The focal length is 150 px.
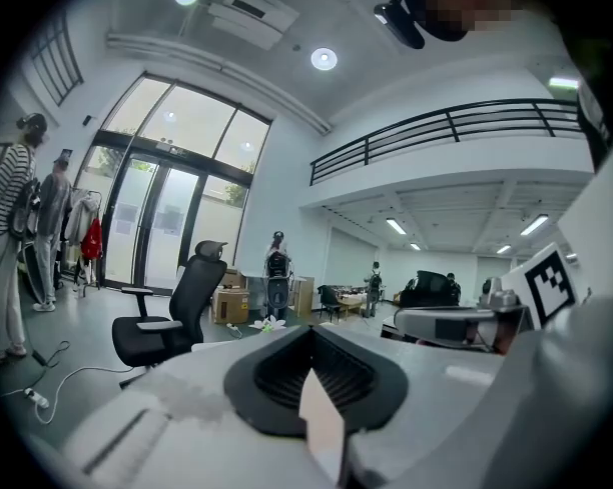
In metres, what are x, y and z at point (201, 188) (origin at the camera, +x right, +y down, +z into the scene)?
(-1.932, -1.050, 2.382)

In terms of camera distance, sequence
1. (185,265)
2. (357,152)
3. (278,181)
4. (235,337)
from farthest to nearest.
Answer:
1. (278,181)
2. (357,152)
3. (185,265)
4. (235,337)

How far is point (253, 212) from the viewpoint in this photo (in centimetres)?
281.3

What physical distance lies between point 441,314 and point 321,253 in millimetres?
3699

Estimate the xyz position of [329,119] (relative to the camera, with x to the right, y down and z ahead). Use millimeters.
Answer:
(566, -3176, 3179)

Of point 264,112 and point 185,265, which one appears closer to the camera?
point 185,265

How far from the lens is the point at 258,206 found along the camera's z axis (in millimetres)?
2865

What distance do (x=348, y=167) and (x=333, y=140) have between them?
46.09 inches

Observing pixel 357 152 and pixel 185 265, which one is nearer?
pixel 185 265

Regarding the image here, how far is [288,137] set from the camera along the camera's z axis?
10.487 feet

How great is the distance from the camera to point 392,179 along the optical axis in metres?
1.834

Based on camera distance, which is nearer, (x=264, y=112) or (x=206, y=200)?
(x=206, y=200)

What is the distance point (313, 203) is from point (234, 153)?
6.415 ft

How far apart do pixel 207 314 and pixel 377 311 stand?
4.376 m

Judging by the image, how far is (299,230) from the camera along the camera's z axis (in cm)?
340.8

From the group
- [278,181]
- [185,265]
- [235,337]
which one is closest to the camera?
[235,337]

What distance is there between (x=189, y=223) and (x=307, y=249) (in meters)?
2.479

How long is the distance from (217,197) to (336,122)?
3.346 metres

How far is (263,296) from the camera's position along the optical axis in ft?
8.650

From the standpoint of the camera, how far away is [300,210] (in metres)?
3.420

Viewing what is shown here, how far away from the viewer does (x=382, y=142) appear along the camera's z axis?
86.46 inches

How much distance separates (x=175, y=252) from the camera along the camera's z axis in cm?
215.3

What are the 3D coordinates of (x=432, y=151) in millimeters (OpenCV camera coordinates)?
(1588, -1195, 1410)
